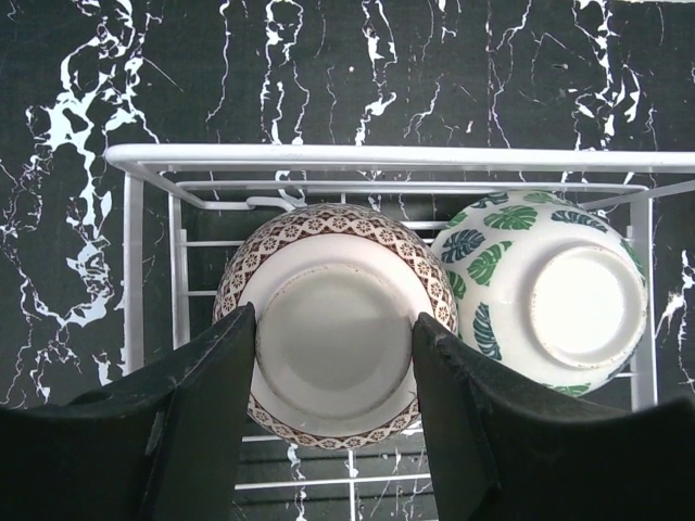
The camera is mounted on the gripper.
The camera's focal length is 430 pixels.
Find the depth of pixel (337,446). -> 16.0 centimeters
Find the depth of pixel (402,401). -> 14.9 centimeters
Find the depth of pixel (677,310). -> 29.2 centimeters
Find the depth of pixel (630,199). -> 24.2 centimeters
